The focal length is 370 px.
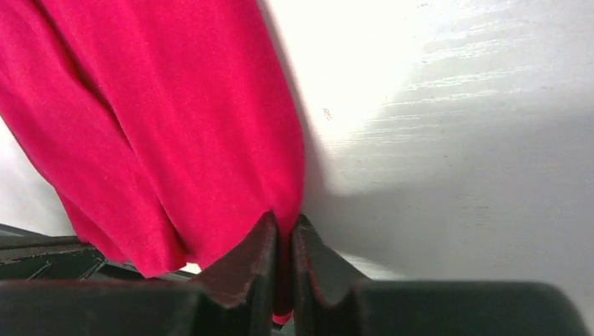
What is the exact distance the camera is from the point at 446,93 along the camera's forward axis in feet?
0.307

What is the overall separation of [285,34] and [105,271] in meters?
0.233

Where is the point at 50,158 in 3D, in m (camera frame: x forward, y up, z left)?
(0.210, 0.005, 0.144)

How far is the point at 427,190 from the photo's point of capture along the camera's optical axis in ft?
0.357

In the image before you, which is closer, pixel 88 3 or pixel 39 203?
pixel 88 3

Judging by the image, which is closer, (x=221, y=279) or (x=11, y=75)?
(x=221, y=279)

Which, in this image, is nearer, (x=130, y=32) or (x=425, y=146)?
(x=425, y=146)

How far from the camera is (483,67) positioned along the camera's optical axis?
0.285 ft

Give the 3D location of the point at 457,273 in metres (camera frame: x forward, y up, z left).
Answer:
(0.117, -0.034, -0.052)

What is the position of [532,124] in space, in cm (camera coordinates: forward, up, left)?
(8.7, 1.0, -5.6)

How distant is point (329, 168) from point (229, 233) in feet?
0.207

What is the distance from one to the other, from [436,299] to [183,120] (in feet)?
0.428

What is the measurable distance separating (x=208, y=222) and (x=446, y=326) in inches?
5.78

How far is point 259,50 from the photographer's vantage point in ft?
0.371

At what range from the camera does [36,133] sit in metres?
0.209

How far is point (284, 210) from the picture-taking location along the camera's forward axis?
0.136 meters

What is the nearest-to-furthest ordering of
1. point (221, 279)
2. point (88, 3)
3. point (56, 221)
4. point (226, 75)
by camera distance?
point (221, 279), point (226, 75), point (88, 3), point (56, 221)

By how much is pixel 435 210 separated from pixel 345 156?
0.105 ft

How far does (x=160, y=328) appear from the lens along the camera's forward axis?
30 mm

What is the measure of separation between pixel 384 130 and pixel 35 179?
0.930ft

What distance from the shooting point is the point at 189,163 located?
155mm

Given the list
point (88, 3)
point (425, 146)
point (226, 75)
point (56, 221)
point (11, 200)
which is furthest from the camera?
point (11, 200)

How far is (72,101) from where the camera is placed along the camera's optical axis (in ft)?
0.595
